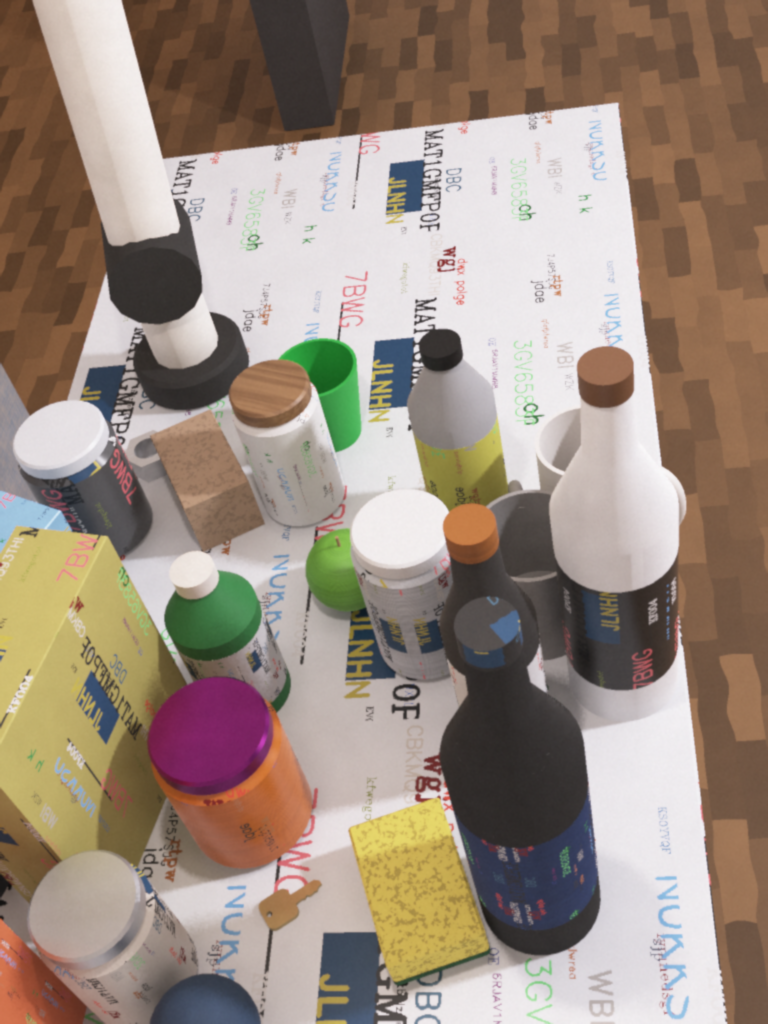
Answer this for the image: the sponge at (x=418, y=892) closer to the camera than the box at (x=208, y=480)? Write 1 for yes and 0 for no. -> 1
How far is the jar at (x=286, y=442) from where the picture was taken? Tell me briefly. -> 0.954 m from the camera.
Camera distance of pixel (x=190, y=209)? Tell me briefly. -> Around 1.356 m.
